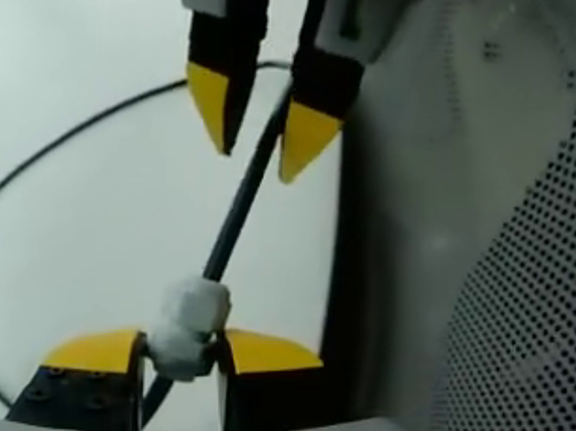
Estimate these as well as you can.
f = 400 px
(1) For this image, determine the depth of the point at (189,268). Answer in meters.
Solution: 0.259 meters
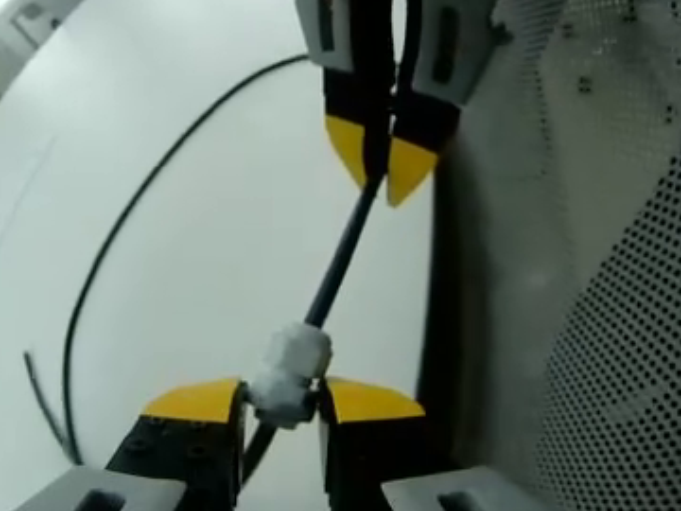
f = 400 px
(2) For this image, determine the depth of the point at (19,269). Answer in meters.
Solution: 0.376 meters
